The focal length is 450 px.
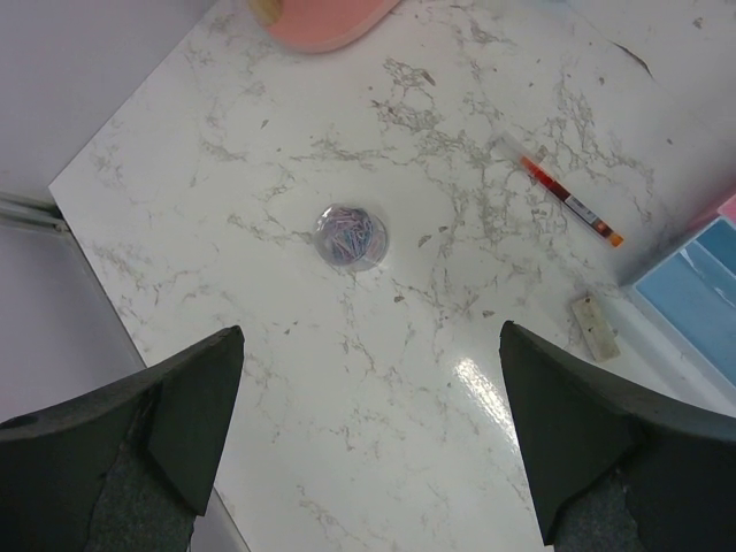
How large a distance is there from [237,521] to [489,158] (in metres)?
0.453

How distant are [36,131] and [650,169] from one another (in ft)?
2.162

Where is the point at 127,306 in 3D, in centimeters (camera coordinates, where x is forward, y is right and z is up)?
(54.4, -30.1, -3.5)

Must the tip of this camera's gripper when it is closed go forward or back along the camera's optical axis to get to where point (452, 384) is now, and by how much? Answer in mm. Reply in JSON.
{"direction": "forward", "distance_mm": 269}

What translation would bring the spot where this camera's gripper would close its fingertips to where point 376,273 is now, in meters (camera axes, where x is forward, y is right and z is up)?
(0.300, 0.004, 0.023)

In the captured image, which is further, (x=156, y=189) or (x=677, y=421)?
(x=156, y=189)

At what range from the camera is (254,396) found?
481 millimetres

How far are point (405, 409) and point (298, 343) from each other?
0.129 m

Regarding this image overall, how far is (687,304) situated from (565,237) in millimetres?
108

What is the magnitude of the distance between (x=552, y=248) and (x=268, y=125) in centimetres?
32.7

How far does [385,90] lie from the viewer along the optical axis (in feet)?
1.512

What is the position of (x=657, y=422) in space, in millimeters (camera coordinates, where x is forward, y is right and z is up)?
(70, 44, -23)

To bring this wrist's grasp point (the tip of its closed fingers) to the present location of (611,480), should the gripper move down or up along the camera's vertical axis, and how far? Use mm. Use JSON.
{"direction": "down", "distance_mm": 18}

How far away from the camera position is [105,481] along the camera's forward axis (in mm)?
73

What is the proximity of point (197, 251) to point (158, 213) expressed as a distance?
0.252 ft

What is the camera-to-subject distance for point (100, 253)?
564 millimetres

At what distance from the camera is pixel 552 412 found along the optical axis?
4.14 inches

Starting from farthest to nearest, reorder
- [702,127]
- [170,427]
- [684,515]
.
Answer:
[702,127] > [170,427] > [684,515]

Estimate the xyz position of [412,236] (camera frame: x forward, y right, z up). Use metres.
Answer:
(0.441, 0.037, 0.040)

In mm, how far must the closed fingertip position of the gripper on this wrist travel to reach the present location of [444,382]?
290

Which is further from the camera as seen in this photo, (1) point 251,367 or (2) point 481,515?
(1) point 251,367

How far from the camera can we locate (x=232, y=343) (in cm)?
13.7

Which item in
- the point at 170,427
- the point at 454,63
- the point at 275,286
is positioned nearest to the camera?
the point at 170,427

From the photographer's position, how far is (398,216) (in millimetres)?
447

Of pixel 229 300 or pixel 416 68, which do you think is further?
pixel 229 300

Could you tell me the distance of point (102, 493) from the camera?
7.3cm

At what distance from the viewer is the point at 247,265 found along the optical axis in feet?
1.626
